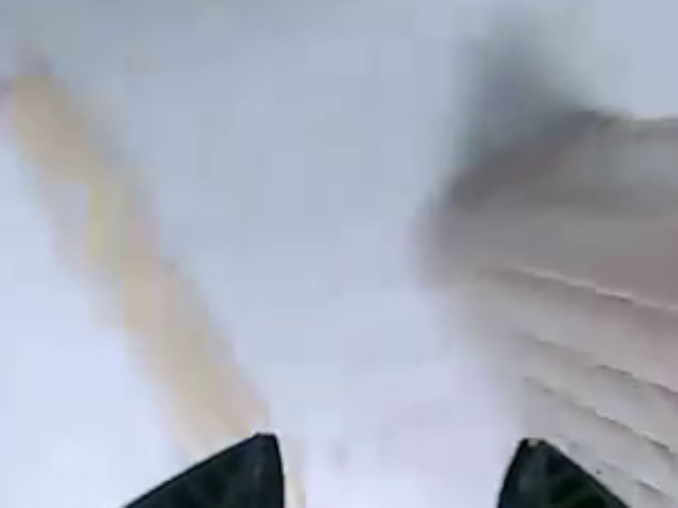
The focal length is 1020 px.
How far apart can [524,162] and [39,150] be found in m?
0.117

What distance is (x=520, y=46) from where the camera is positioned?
0.266 metres

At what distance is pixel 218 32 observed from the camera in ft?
0.801

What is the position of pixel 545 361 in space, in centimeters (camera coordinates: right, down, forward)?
(4.6, 2.4, 22.9)

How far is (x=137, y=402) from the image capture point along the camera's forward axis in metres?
0.243

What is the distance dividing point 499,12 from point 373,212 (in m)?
0.061

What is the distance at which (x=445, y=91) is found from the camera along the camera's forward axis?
260 millimetres

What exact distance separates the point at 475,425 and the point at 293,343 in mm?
54

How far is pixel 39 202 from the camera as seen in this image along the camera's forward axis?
0.234 meters

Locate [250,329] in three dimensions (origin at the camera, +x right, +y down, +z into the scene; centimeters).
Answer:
(-2.2, 1.9, 24.9)

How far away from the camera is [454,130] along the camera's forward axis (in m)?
0.261

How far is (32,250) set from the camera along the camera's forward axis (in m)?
0.234

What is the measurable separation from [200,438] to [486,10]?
0.129 metres

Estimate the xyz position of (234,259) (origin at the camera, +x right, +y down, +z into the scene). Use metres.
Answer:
(-0.025, 0.001, 0.247)

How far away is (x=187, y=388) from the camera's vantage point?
0.245 meters

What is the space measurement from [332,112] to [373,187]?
0.069 feet

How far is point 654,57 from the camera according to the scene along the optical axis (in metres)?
0.276

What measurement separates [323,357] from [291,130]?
0.057 meters
